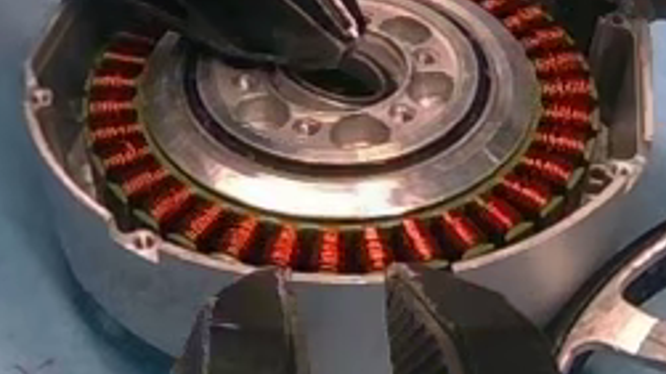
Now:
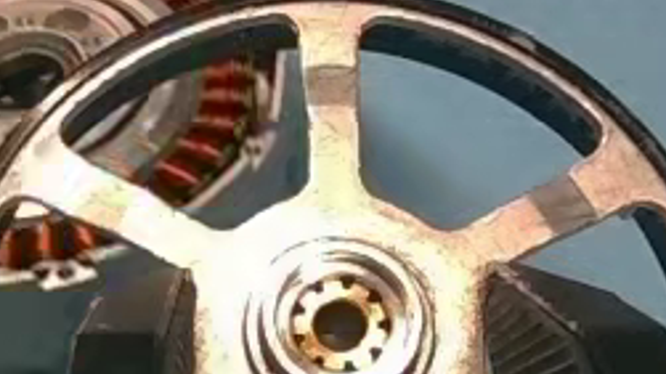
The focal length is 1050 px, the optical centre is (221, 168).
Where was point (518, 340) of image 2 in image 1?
on the gripper
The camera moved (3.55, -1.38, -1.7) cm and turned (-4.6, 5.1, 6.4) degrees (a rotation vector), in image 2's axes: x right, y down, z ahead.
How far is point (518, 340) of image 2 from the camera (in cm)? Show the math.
In image 1: it moves with the camera, so can't triangulate
Depth ≈ 9.1 cm
